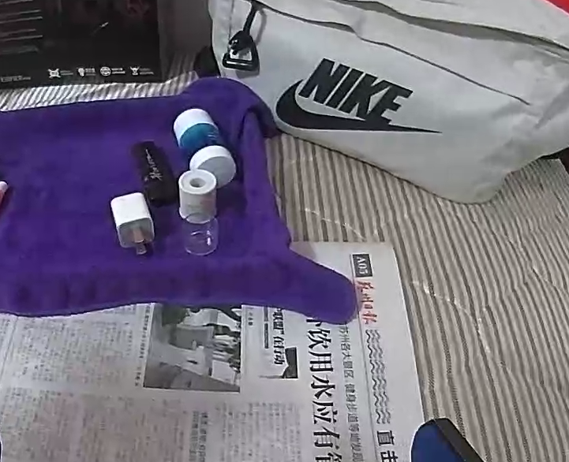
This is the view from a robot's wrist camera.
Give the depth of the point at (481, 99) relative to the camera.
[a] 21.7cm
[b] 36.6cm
b
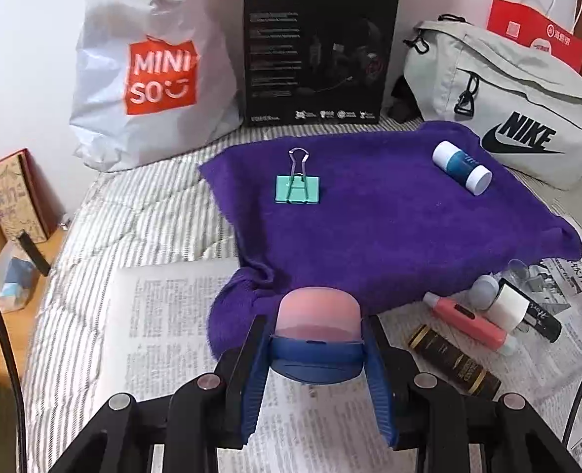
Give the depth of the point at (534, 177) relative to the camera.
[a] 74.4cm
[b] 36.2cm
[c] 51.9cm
b
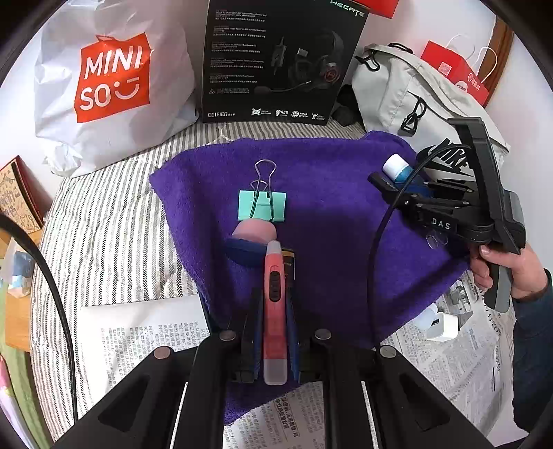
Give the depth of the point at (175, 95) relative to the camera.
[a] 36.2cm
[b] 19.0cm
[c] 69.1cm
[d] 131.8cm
b
